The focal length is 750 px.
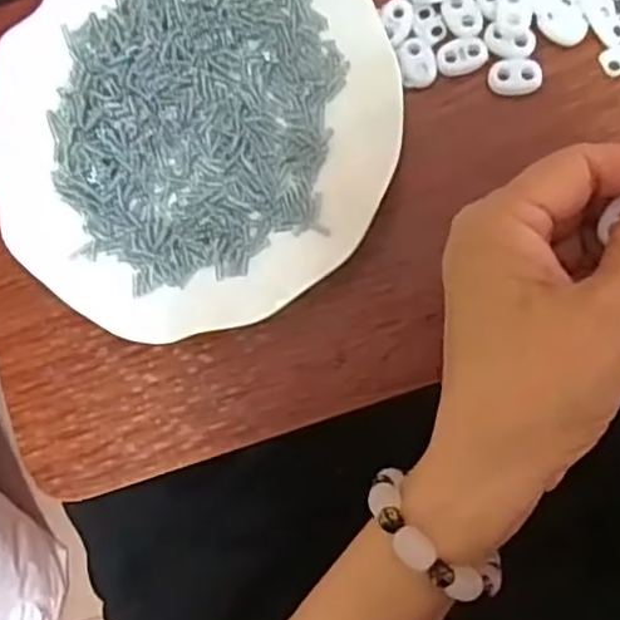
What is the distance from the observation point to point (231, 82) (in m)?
0.345

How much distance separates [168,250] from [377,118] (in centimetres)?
10.8

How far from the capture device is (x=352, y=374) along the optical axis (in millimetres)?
333

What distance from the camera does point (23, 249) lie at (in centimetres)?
33.5

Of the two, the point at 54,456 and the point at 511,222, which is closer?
the point at 511,222

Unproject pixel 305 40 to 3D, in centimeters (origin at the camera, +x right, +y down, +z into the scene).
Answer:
(-0.2, -12.0, 34.0)

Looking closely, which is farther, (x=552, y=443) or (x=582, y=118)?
(x=582, y=118)

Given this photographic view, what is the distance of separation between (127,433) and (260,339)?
76mm

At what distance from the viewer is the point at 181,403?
1.126 feet

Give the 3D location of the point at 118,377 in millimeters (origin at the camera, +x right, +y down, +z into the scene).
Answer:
(-88, 31, 346)

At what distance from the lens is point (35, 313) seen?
355 mm

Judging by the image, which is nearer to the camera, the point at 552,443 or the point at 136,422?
the point at 552,443

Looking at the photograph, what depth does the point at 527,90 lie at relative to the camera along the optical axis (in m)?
0.334

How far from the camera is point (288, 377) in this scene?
33.3cm

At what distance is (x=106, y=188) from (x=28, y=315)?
0.072m

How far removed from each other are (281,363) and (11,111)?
0.560ft

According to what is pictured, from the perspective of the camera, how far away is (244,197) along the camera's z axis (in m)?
0.339

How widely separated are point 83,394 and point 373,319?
0.456ft

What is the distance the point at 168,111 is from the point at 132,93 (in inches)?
0.73

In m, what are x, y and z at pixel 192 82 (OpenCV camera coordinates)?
(-0.054, -0.104, 0.348)

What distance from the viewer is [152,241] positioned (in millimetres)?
338
